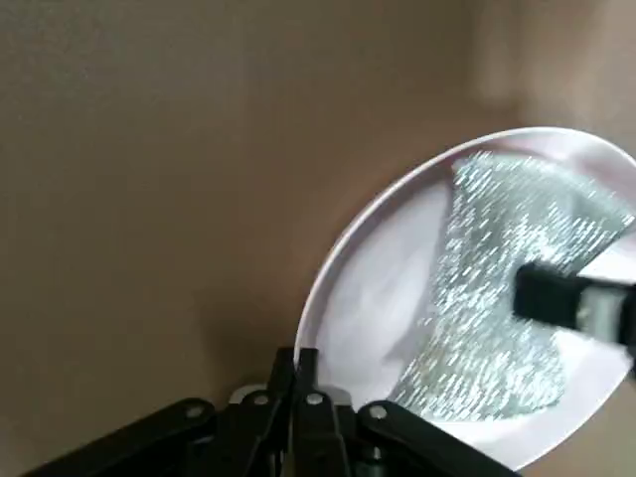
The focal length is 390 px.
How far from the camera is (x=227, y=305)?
15.4 cm

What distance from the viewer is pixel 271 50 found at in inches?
5.02

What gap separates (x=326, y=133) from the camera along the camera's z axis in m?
0.14

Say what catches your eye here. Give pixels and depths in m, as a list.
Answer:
- plate [397, 298]: 0.165 m

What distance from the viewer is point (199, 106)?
0.13 metres

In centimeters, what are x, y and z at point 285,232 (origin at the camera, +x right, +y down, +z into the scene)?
(-1.3, -0.5, 15.0)

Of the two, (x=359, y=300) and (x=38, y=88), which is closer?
(x=38, y=88)

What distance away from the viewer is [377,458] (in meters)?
0.10

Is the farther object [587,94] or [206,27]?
[587,94]

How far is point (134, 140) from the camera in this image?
0.413ft

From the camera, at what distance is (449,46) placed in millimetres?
143

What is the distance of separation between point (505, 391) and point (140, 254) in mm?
179

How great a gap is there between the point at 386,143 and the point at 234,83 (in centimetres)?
6.0

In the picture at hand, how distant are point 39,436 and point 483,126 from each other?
0.22m

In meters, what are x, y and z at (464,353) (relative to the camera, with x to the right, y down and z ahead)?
(0.068, 0.051, 0.180)

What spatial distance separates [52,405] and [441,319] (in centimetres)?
16.4

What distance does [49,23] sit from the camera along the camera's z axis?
0.11m

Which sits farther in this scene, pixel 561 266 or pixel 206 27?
pixel 561 266
